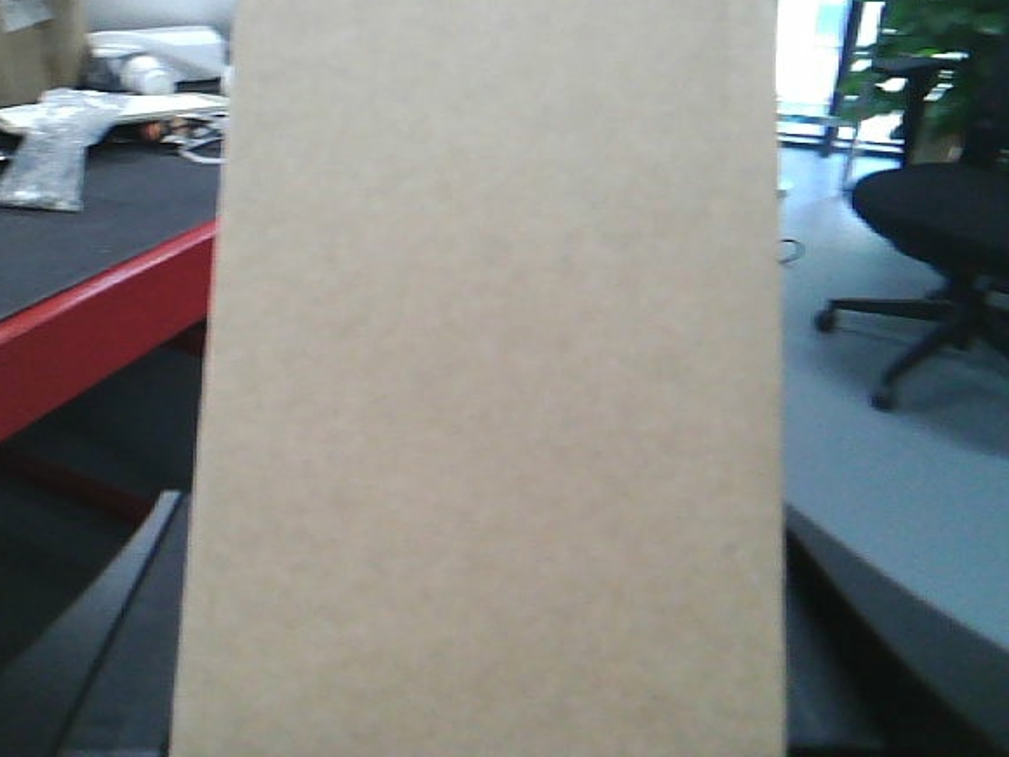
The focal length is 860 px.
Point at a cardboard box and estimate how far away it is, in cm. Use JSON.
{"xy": [487, 322], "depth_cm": 7.6}
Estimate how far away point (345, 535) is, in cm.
7.4
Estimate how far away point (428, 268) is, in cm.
7.7
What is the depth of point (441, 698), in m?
0.07
